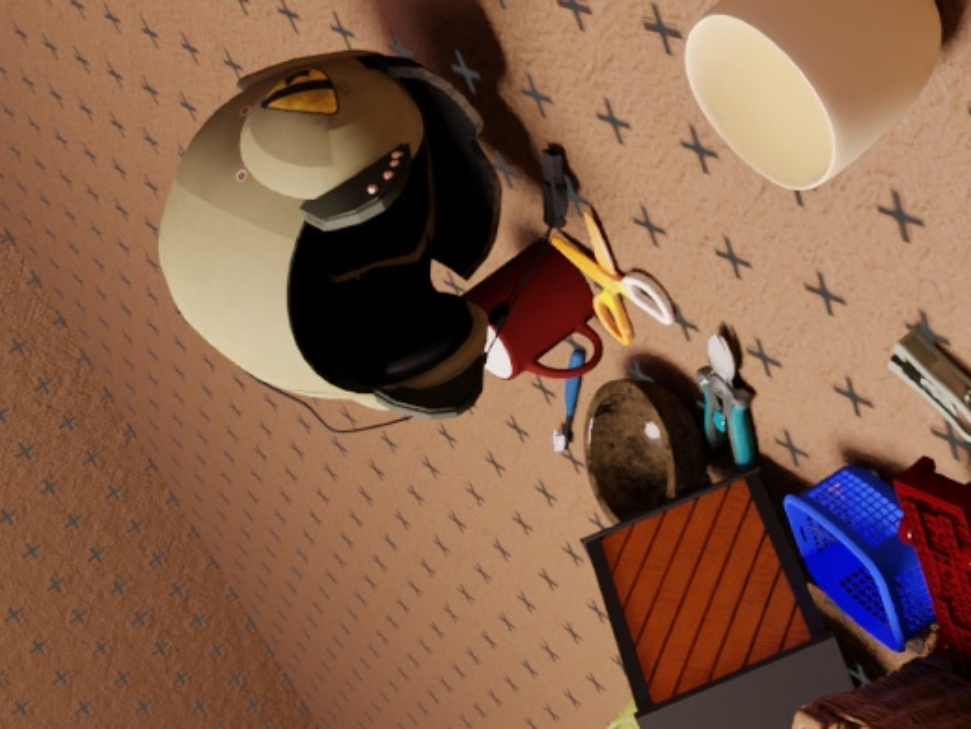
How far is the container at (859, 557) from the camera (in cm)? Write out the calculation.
Opposite edges: (833, 472), (900, 652)
True size across the view ≈ 12.6 cm
Apparent size = √((900 − 833)² + (652 − 472)²) = 192 px
Focal length ≈ 1710 px
Distance from the camera = focal length × true size ÷ apparent size = 1710 × 12.6 ÷ 192 = 112.2 cm
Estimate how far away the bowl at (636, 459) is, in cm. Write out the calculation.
Opposite edges: (610, 380), (661, 507)
True size across the view ≈ 10.3 cm
Apparent size = √((661 − 610)² + (507 − 380)²) = 137 px
Distance from the camera = focal length × true size ÷ apparent size = 1710 × 10.3 ÷ 137 = 128.6 cm
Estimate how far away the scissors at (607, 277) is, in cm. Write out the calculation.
Opposite edges: (580, 209), (675, 320)
True size across the view ≈ 10.6 cm
Apparent size = √((675 − 580)² + (320 − 209)²) = 146 px
Distance from the camera = focal length × true size ÷ apparent size = 1710 × 10.6 ÷ 146 = 124.2 cm
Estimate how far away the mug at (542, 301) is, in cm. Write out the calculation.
Opposite edges: (536, 240), (536, 375)
True size across the view ≈ 10.2 cm
Apparent size = 375 − 240 = 135 px
Distance from the camera = focal length × true size ÷ apparent size = 1710 × 10.2 ÷ 135 = 129.2 cm
